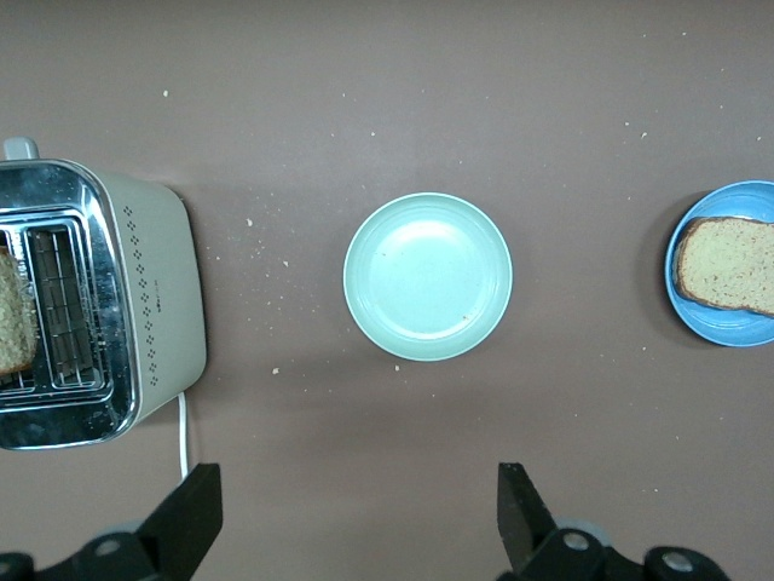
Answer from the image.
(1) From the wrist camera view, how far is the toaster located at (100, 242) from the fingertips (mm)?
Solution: 336
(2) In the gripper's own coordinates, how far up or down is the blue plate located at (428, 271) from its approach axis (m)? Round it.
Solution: up 0.06
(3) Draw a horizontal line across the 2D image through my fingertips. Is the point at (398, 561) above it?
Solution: no
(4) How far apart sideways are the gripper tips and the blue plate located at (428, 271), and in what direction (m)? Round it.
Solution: right 0.06
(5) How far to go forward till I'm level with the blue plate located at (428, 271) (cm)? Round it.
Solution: 41
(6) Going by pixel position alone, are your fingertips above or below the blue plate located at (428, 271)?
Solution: below
